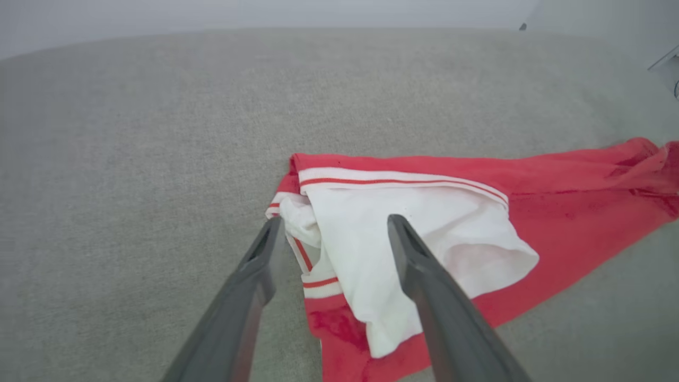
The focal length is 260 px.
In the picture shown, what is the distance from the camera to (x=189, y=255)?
7.28 inches

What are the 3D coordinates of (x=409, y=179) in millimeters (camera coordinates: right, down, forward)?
(56, -2, 204)

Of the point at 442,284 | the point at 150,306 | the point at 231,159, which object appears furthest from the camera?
the point at 231,159

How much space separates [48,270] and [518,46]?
586 millimetres

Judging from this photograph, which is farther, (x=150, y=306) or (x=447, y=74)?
(x=447, y=74)

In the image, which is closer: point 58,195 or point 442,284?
point 442,284

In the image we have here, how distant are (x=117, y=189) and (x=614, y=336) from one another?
451mm

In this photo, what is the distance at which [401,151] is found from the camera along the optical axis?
0.809ft

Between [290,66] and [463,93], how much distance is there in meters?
0.202

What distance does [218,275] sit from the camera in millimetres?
181

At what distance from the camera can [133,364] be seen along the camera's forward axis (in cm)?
15.6

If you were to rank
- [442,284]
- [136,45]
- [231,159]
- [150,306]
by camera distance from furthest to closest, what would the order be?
[136,45] → [231,159] → [150,306] → [442,284]

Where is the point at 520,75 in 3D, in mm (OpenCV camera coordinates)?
(245, -142, 340)

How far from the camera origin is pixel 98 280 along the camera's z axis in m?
0.172

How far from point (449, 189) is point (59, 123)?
352 millimetres

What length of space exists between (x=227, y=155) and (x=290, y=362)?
0.547 feet

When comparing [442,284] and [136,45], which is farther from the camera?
[136,45]

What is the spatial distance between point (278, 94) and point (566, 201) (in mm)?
301

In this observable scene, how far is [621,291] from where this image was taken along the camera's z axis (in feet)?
0.769

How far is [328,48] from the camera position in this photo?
0.316 m

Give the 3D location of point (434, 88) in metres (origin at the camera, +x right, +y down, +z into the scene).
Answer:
(0.112, -0.107, 0.298)

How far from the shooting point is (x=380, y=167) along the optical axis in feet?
0.705

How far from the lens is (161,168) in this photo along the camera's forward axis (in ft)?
0.701
